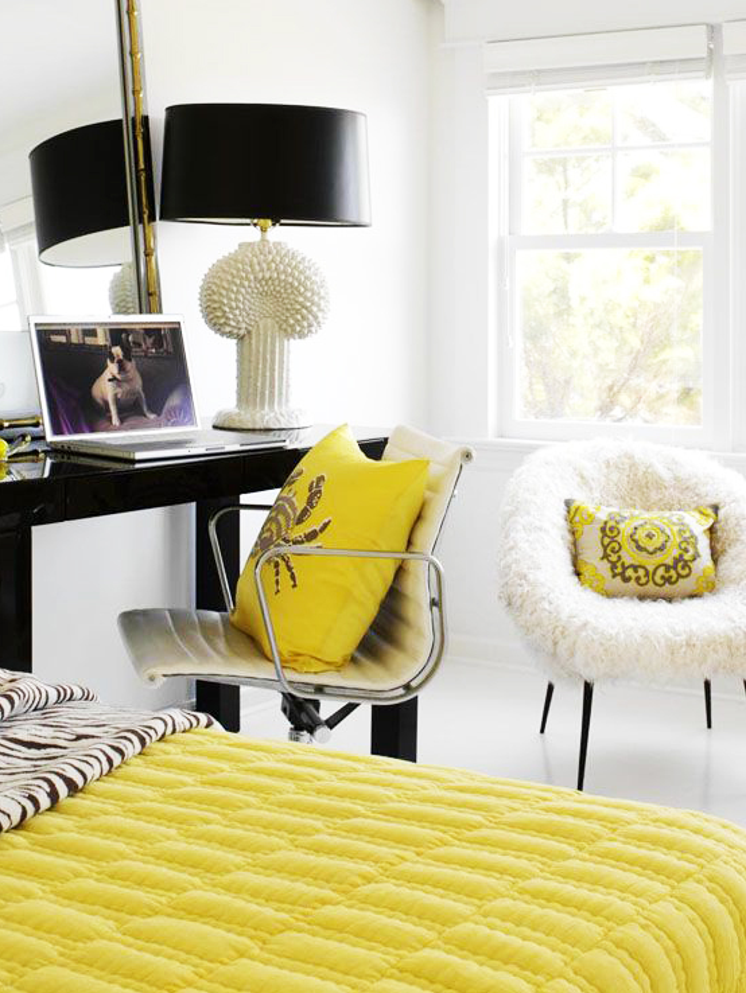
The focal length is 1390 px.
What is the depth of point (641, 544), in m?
3.629
